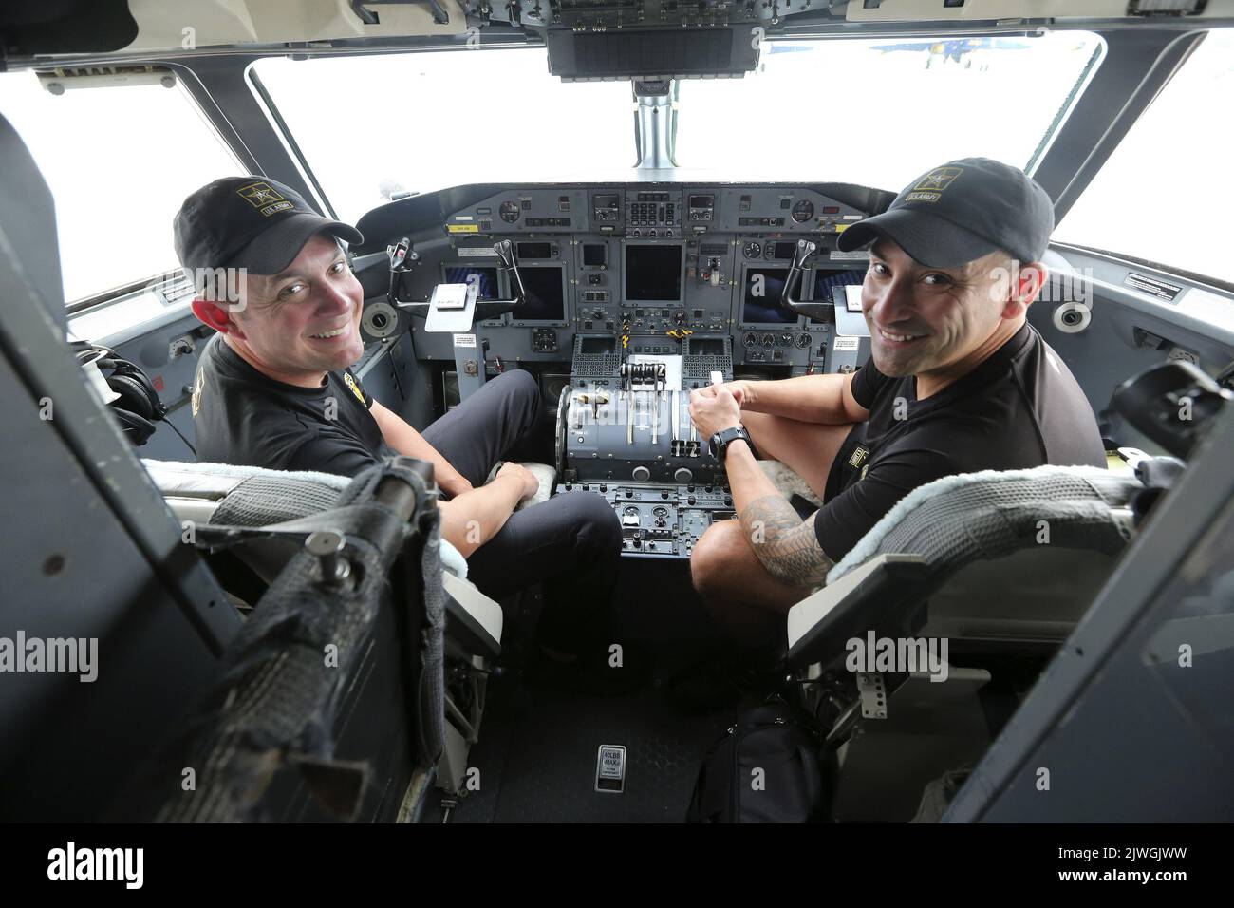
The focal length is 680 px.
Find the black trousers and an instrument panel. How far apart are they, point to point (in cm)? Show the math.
Black trousers: at (538, 528), depth ≈ 105.6 cm
Instrument panel: at (632, 320), depth ≈ 179.1 cm
Gap in the image plane ≈ 49.4 cm
Depth gap = 179.1 − 105.6 = 73.5 cm
Straight-line distance = √(gap in the image plane² + depth gap²) = √(49.4² + 73.5²) = 88.6 cm
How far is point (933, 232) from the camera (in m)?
0.85
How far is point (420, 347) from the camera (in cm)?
199.8
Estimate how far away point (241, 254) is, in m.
0.87
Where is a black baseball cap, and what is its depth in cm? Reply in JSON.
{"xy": [962, 215], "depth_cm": 84.2}
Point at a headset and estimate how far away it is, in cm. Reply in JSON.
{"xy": [128, 389], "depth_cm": 98.3}
